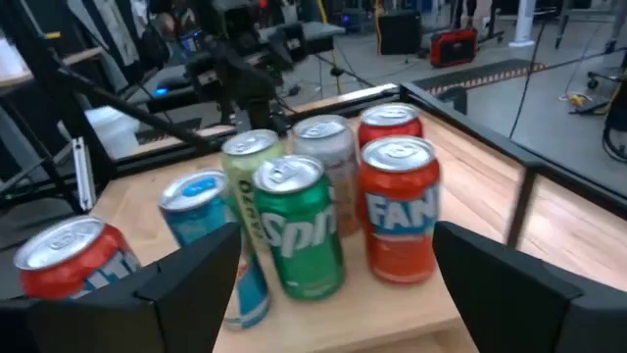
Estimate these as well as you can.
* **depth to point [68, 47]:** 3184 mm.
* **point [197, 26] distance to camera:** 474 mm.
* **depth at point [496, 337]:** 77 mm.
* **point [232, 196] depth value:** 246 mm.
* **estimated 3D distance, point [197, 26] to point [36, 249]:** 378 mm.
